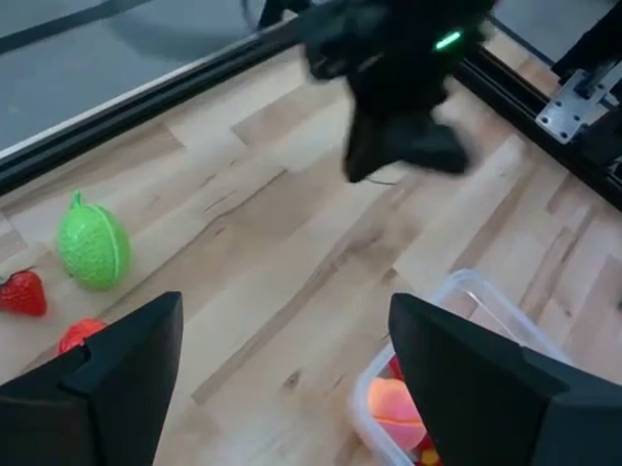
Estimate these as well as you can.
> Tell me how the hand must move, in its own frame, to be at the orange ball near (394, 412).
Right by 9.2 cm, then down by 16.2 cm, then forward by 13.9 cm
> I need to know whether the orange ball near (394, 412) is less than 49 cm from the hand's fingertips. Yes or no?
Yes
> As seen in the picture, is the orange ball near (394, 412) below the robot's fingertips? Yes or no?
Yes
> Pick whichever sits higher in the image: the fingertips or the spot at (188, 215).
The spot at (188, 215)
